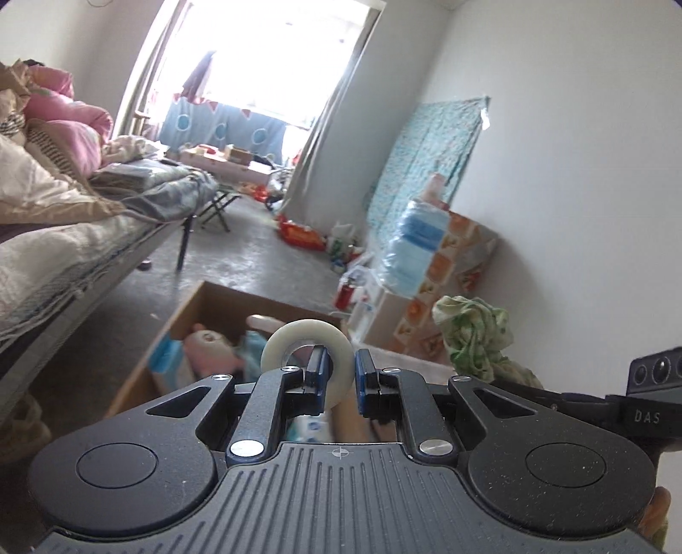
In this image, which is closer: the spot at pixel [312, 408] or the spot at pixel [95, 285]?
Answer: the spot at pixel [312, 408]
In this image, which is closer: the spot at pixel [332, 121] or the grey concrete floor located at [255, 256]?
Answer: the grey concrete floor located at [255, 256]
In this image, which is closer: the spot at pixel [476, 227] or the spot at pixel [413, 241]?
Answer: the spot at pixel [476, 227]
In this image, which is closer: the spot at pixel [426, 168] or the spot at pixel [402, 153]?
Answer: the spot at pixel [426, 168]
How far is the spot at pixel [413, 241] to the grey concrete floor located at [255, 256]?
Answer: 1.13 metres
